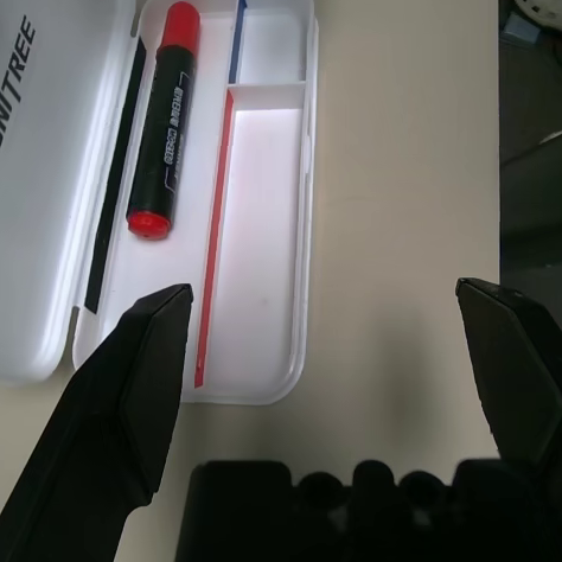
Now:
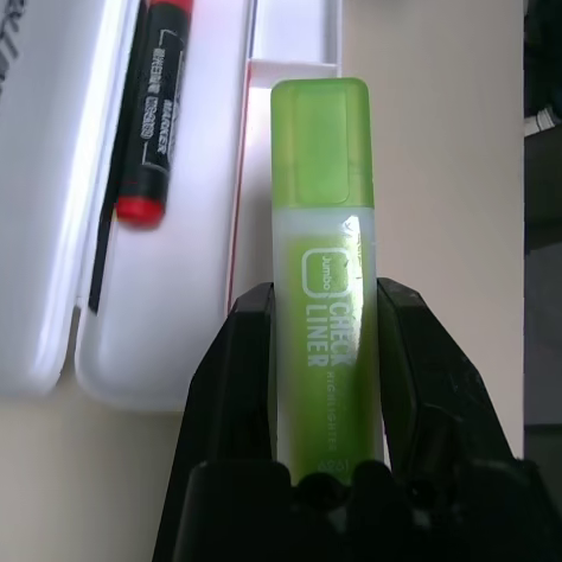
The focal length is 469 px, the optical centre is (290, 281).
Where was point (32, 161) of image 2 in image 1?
[35, 184]
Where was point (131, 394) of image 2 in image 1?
hidden
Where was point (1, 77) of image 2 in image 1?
[5, 117]
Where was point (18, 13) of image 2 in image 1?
[21, 66]
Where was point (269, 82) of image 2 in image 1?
[249, 104]
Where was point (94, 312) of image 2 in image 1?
[92, 312]
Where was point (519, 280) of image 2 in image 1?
[495, 267]
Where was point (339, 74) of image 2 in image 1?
[315, 89]
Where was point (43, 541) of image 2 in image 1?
hidden
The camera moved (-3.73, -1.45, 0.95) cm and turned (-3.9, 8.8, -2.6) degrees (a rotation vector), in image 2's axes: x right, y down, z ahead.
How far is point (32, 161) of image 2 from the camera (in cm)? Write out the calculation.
Match in image 1: (35, 184)
Lens distortion: small
With the camera's turn undone = (35, 184) rotated by (3.9, -8.8, 2.6) degrees = (-68, 123)
Parallax in x = -68 − 32 = -100 px
Pixels from centre = -68 − 290 = -358 px
Depth = (focal length × move right − pixels from centre × move ahead) ÷ parallax = (469 × (-3.73) − (-358) × 0.95) ÷ (-100) = (-1749.37 − (-340.1)) ÷ (-100) = -1409.27 ÷ (-100) = 14.1 cm
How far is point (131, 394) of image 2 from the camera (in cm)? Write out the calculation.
Match in image 1: hidden, so can't triangulate
Estimated depth ≈ 15.5 cm
